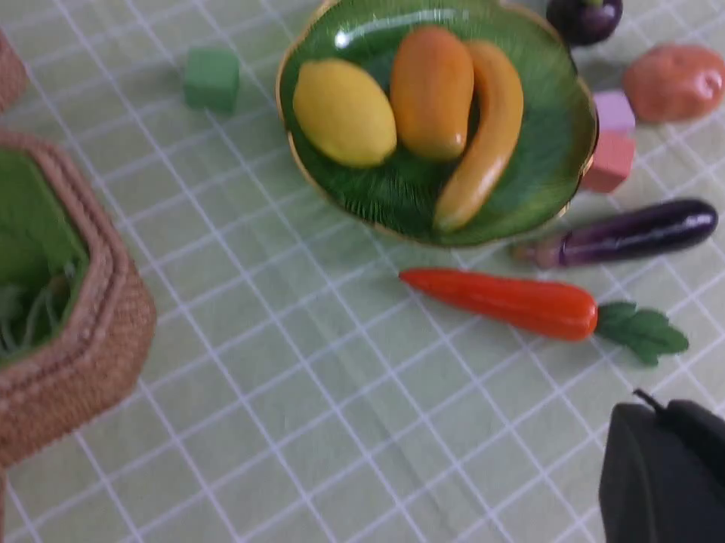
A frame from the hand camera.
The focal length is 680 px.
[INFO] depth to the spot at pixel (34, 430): 0.392 meters
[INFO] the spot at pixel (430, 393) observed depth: 0.491 meters
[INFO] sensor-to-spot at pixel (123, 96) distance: 0.538 meters
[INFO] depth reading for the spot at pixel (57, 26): 0.558 meters
